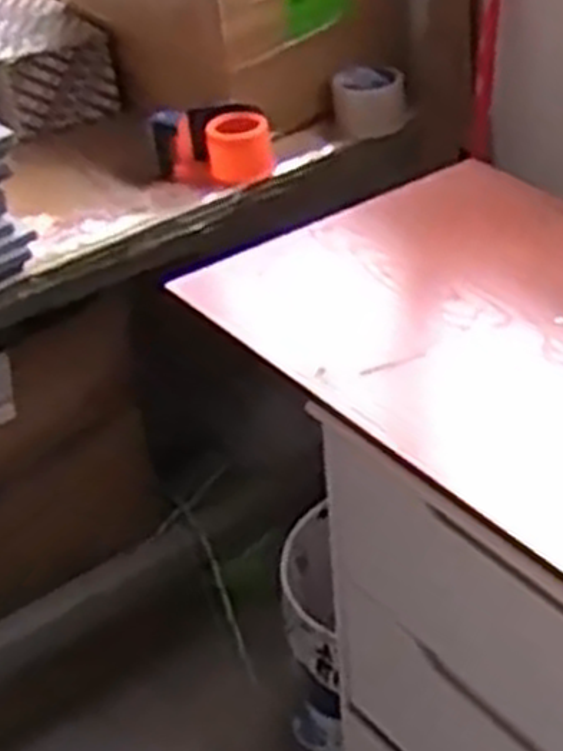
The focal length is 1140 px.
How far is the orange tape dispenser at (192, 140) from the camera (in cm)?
134.6
